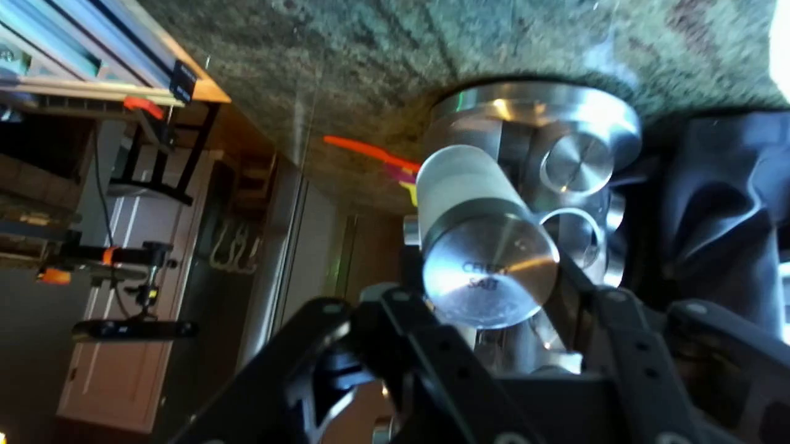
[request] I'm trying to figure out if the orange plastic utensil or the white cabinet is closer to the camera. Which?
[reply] the orange plastic utensil
